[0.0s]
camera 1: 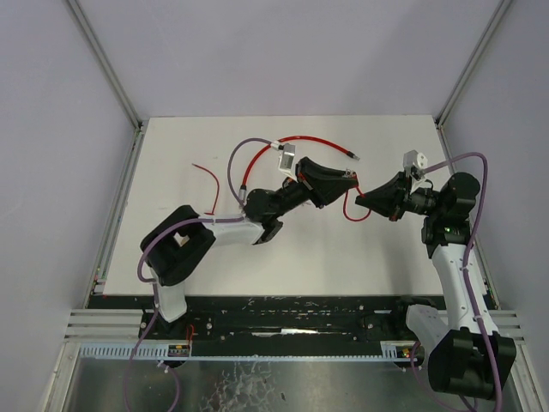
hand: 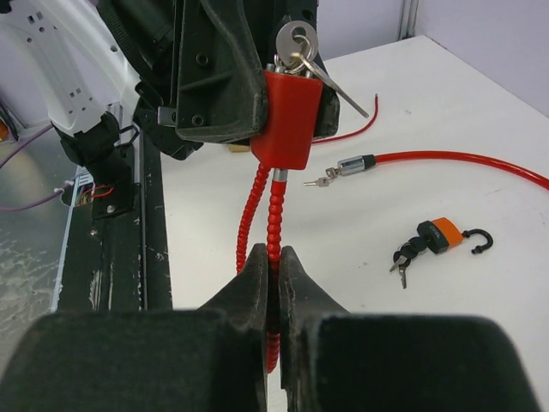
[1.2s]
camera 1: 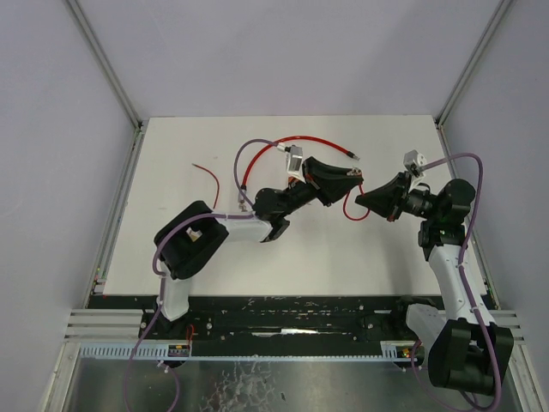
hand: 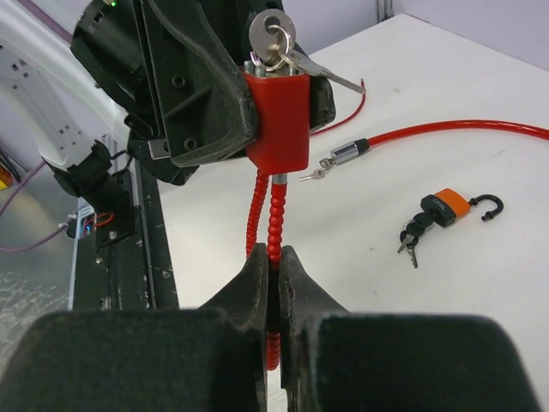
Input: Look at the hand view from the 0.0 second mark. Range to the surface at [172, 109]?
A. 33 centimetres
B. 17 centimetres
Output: B
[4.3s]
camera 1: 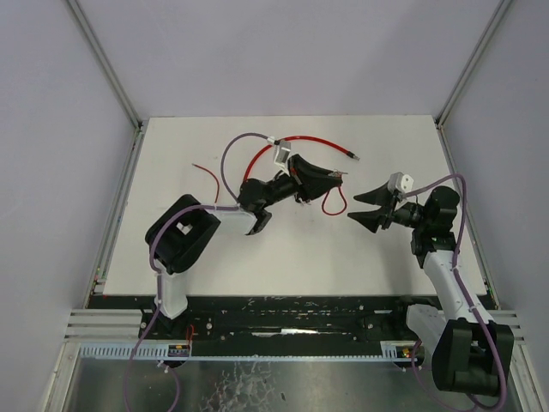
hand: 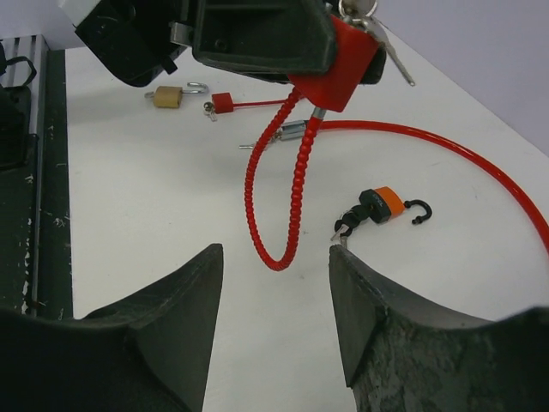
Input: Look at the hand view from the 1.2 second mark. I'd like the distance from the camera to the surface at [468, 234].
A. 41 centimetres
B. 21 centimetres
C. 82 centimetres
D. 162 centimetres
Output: A
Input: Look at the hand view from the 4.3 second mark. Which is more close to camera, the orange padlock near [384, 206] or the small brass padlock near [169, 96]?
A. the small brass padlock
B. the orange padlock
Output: B
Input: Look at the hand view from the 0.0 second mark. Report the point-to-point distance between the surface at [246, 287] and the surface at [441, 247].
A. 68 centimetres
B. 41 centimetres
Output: B
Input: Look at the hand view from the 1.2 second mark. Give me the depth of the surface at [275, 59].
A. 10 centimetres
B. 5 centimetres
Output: A
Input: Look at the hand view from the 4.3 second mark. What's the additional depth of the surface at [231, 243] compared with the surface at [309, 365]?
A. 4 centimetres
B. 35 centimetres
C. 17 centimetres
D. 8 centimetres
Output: D
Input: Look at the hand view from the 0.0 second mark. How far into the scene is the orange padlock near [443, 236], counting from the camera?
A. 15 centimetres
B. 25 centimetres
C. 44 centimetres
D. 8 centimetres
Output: C
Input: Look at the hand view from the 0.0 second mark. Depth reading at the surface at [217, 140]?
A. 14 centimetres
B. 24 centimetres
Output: A
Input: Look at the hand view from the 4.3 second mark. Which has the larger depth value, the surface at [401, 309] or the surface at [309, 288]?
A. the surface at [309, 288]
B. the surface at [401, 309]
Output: A
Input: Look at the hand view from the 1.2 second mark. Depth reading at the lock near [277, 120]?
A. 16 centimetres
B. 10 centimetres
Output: B
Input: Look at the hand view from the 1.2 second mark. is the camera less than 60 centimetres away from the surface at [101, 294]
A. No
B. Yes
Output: B
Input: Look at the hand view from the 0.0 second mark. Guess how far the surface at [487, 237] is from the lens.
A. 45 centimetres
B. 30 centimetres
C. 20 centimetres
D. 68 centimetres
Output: A
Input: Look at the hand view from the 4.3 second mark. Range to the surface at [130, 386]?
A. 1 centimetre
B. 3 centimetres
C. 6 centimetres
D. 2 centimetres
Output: C
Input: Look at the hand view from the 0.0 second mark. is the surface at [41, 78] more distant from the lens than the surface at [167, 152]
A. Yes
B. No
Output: A
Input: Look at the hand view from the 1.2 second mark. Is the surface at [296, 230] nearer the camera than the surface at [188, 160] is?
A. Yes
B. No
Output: B
